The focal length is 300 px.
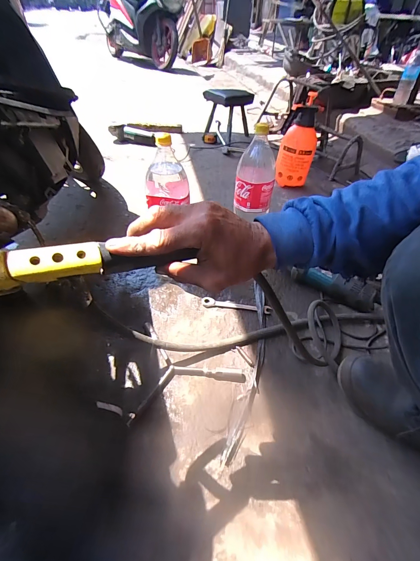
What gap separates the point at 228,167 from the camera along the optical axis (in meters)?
1.30

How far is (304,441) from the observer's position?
492 millimetres

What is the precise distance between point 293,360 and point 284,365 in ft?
0.07

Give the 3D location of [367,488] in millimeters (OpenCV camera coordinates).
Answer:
(237, 312, 443)

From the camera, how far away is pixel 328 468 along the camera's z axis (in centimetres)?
46.3

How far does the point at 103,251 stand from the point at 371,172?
1675 millimetres

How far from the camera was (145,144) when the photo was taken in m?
1.47

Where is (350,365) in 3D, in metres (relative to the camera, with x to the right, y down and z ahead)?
(0.246, 0.149, 0.517)

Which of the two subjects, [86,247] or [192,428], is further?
[192,428]

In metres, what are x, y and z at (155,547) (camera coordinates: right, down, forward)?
(-0.071, 0.347, 0.384)

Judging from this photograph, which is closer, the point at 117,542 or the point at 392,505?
the point at 117,542

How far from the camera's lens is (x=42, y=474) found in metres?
0.40

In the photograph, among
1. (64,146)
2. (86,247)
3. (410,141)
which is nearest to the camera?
(86,247)

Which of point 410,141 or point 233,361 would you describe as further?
point 410,141

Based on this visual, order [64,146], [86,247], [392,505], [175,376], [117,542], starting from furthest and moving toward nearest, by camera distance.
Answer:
[64,146] → [175,376] → [392,505] → [117,542] → [86,247]

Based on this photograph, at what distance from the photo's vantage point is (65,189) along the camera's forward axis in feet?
3.60

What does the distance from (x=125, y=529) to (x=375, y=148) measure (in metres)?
1.81

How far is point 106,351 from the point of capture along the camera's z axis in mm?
604

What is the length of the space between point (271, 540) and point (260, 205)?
24.92 inches

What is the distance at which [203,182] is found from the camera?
1205 mm

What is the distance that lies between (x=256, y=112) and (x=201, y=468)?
8.493 feet

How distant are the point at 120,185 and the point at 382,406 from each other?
112.8 centimetres

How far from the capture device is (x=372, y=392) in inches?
19.31
